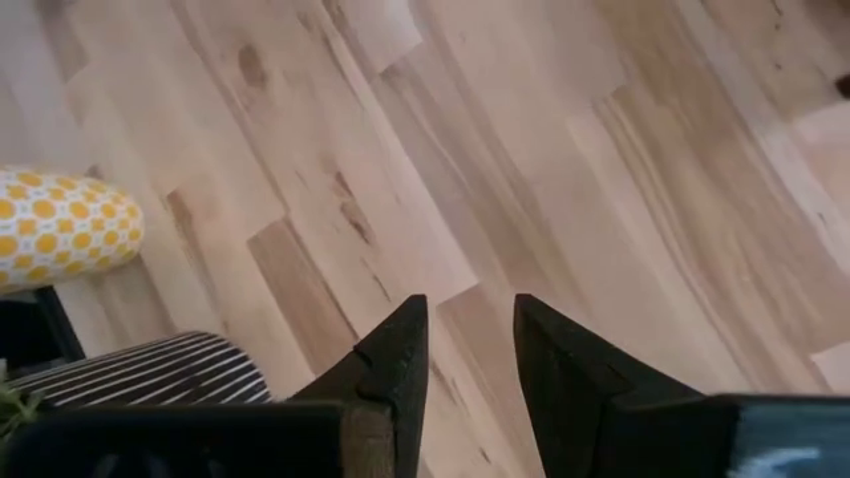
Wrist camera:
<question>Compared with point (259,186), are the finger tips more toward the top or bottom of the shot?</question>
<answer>bottom</answer>
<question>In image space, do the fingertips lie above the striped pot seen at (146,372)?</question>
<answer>yes</answer>
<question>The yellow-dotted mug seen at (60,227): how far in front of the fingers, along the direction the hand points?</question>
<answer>~14.7 cm</answer>
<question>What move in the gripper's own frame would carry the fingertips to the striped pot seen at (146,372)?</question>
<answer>17.2 cm left; 9.9 cm down; 10.3 cm forward</answer>
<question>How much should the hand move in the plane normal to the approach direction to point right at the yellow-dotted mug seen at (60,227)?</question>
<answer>23.5 cm left; 2.8 cm down</answer>
